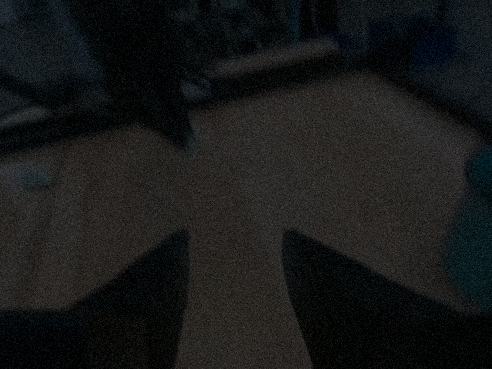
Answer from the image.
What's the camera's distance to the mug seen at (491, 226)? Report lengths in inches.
8.3
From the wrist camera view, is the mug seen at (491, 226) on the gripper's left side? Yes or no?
No
